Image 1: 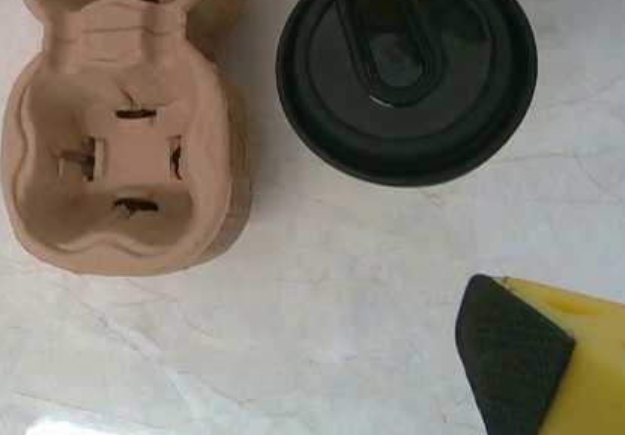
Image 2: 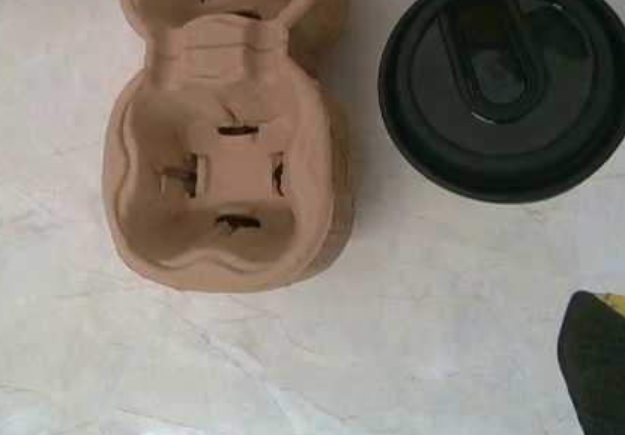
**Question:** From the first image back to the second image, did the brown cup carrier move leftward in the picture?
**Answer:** no

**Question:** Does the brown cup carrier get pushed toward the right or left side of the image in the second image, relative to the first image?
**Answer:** right

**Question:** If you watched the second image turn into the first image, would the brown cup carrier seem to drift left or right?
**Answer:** left

